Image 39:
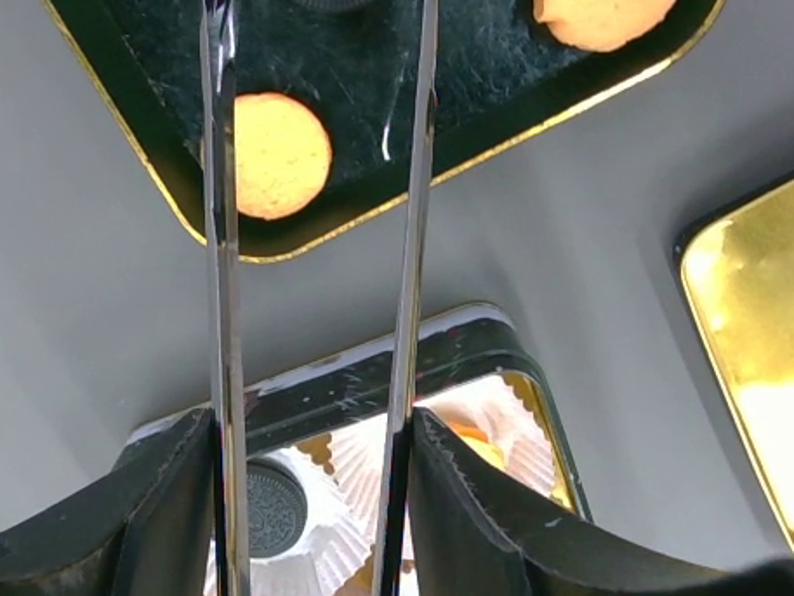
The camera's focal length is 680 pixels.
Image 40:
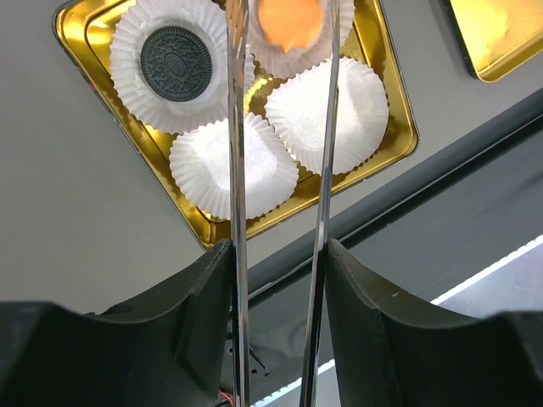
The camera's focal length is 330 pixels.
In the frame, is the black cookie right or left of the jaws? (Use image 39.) Left.
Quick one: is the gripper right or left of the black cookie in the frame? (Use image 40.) Right.
